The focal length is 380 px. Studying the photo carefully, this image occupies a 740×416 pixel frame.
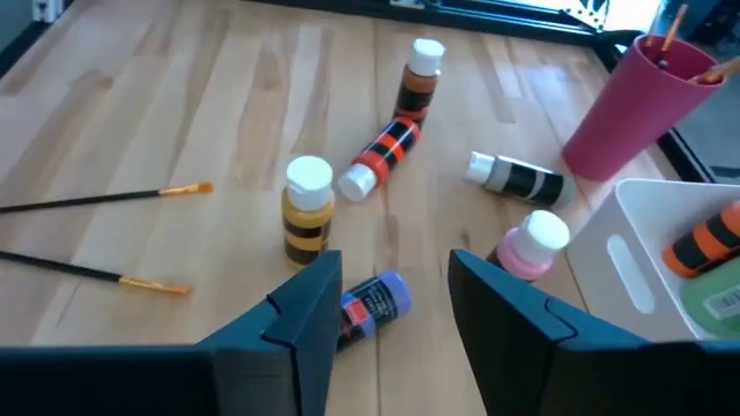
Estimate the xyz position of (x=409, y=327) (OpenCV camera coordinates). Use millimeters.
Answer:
(31, 91, 277)

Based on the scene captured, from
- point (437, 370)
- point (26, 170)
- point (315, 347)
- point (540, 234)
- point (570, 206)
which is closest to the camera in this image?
point (315, 347)

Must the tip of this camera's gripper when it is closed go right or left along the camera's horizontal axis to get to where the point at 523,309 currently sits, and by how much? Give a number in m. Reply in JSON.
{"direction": "right", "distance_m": 0.019}

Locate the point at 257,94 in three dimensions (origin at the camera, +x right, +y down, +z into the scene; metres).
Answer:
(-0.119, -0.119, 0.406)

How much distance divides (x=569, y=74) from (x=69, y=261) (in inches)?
23.83

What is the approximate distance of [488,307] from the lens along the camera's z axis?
8.4 centimetres

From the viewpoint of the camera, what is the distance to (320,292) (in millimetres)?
77

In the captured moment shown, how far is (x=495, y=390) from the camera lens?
0.08 meters

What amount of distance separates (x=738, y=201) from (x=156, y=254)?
1.476 feet

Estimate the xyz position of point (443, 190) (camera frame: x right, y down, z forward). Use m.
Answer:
(0.073, -0.014, 0.362)

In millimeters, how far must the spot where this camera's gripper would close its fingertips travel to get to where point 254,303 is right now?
193

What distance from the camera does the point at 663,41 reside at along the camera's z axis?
336 mm

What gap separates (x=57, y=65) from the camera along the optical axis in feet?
1.27

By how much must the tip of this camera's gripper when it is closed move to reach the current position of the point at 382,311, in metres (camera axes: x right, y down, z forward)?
(-0.001, 0.053, 0.141)

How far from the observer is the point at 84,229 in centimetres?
28.4

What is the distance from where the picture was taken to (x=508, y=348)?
7.6cm

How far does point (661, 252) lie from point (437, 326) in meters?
0.23

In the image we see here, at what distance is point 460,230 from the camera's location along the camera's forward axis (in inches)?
13.26

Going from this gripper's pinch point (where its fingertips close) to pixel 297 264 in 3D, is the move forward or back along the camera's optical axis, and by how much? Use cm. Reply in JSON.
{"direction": "forward", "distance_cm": 17.3}

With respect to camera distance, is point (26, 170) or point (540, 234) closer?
point (540, 234)

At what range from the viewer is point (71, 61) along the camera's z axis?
1.285 feet

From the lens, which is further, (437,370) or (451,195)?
(451,195)

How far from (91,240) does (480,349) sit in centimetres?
30.1

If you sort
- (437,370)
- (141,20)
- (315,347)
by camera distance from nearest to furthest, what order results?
(315,347)
(437,370)
(141,20)

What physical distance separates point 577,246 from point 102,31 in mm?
552

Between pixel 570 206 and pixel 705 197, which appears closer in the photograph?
pixel 705 197

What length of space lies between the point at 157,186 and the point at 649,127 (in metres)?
0.44
